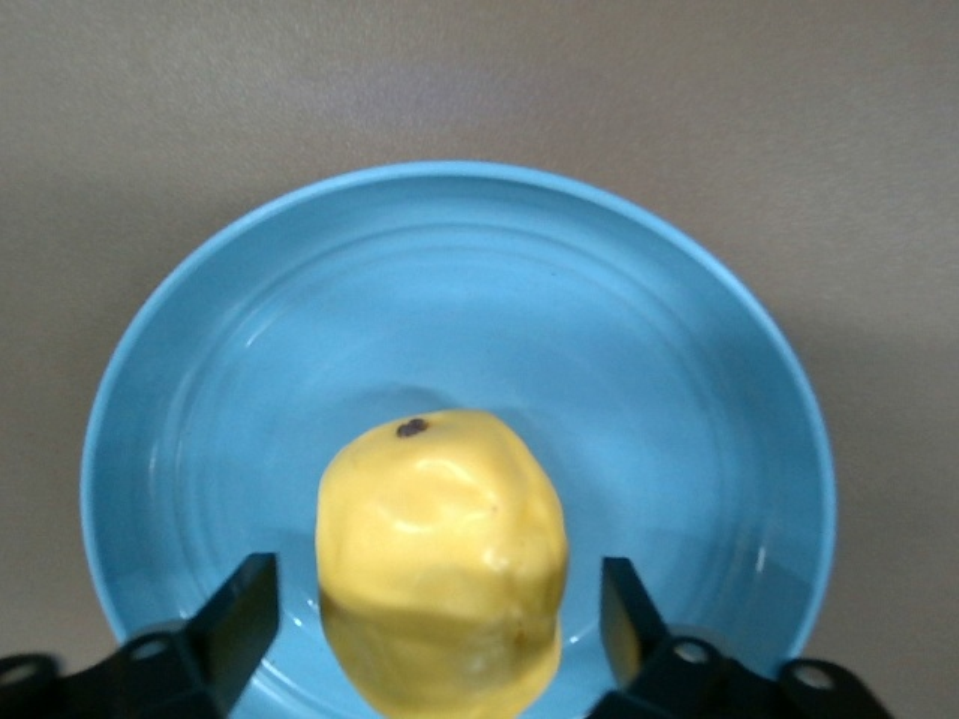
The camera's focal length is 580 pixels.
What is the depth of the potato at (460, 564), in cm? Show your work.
Physical span ≈ 5.9 cm
Endpoints: (318, 564), (567, 564)
Span in the image = 567 − 318 = 249 px
Depth = focal length × physical span / span in the image = 580 × 5.9 / 249 = 13.7 cm
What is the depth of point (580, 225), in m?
0.141
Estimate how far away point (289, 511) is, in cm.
16.9
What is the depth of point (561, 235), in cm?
14.3
